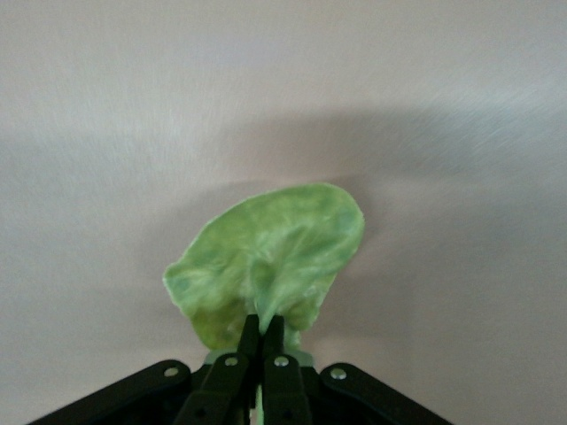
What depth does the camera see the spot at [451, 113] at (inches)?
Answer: About 6.2 inches from the camera.
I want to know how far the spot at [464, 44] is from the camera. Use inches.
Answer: Its depth is about 6.0 inches.
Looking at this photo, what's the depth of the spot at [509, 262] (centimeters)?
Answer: 17.5 centimeters.
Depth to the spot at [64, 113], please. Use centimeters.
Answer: Its depth is about 15.9 centimeters.
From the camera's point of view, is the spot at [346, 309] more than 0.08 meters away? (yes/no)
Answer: Yes
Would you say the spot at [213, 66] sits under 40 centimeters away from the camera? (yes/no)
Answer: Yes
